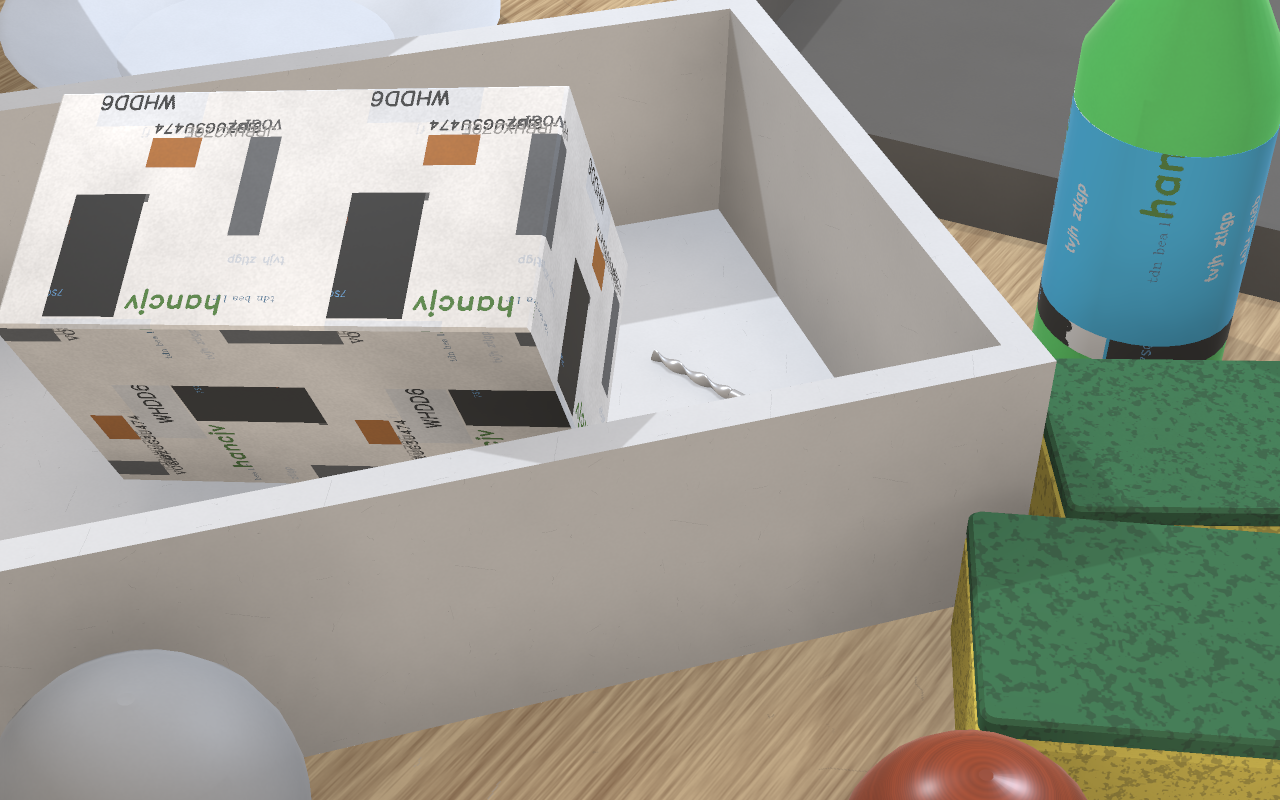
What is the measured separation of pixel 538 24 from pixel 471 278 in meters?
0.177

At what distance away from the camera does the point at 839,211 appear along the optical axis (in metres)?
0.578

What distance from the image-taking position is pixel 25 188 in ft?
1.932

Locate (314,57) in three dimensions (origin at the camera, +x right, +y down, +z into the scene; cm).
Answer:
(-9.4, -9.9, 60.1)

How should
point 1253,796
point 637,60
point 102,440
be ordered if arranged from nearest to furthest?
1. point 1253,796
2. point 102,440
3. point 637,60

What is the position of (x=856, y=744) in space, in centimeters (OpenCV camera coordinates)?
(5.2, 8.2, 49.6)

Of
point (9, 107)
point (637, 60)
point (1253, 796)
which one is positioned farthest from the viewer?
point (637, 60)

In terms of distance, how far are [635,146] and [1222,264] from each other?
184 millimetres

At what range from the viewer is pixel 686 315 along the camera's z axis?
2.060 ft

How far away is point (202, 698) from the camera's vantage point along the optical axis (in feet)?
1.359

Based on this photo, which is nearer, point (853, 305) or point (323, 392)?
point (323, 392)

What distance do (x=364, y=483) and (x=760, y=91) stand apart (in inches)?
8.77

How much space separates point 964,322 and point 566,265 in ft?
0.335

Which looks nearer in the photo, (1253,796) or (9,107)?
(1253,796)

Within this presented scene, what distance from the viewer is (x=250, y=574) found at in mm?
449

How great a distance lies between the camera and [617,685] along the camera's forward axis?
509 mm

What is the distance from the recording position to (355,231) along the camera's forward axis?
0.477 m

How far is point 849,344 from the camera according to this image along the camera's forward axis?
1.933 feet

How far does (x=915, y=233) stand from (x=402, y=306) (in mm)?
144

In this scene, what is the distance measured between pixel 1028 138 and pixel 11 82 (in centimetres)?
35.7

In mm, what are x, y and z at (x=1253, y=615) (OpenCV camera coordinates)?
(141, 49, 477)

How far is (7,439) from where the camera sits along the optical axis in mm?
573

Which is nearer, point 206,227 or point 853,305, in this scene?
point 206,227
